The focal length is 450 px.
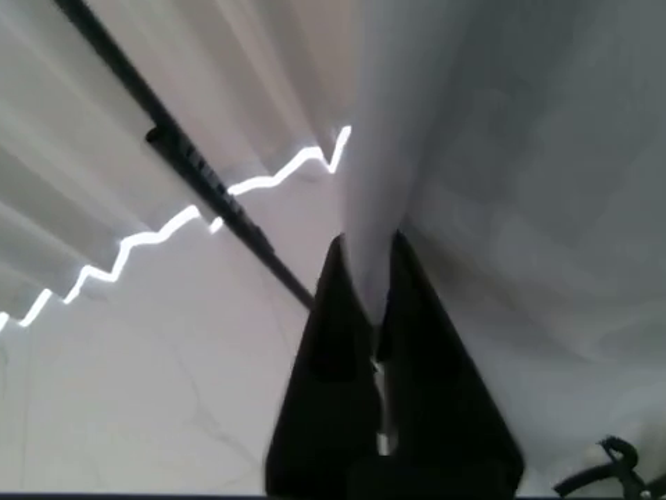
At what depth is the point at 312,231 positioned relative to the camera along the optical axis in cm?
129.3

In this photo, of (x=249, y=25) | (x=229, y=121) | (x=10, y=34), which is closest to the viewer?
(x=10, y=34)

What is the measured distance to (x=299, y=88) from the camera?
125.7 cm

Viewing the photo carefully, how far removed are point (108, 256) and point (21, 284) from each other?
10.48 inches

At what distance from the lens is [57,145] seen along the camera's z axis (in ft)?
3.738

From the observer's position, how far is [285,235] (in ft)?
4.320

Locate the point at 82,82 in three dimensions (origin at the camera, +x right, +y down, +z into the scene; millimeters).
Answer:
(-580, -388, 1029)

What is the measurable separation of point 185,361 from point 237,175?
0.588 meters

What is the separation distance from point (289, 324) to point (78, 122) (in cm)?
73.0

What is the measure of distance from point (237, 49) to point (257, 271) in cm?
58.3

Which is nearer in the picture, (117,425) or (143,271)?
(117,425)

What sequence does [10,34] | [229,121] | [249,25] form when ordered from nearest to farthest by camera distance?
[10,34] < [249,25] < [229,121]

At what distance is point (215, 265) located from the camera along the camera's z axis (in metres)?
1.332

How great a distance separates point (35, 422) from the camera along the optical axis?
122.4 cm

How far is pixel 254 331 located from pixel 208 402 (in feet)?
0.674

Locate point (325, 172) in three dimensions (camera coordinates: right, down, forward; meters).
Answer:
(-0.023, -0.239, 1.398)

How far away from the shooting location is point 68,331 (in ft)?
4.475

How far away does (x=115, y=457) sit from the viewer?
1.106 meters

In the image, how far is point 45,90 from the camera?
102.0 cm

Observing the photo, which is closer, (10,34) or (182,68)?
(10,34)

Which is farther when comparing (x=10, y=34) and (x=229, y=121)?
(x=229, y=121)

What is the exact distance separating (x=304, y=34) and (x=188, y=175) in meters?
0.786

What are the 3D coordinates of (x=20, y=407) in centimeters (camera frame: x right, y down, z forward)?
(-89.7, 45.3, 126.7)
